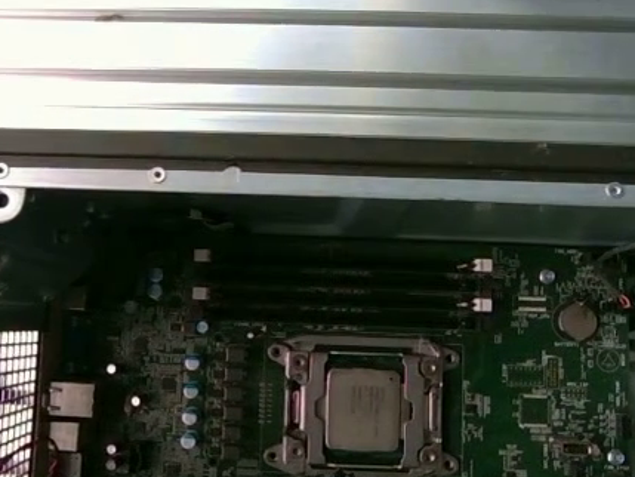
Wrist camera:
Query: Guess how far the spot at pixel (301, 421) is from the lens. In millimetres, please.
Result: About 306 millimetres
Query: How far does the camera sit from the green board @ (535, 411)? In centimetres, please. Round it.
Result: About 32 centimetres
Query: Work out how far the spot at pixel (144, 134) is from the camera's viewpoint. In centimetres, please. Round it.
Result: About 18 centimetres
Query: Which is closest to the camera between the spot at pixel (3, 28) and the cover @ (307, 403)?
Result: The cover @ (307, 403)
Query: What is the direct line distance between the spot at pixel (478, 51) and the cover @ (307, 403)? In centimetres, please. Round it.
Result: About 24 centimetres
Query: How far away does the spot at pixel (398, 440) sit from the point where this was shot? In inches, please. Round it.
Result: About 12 inches
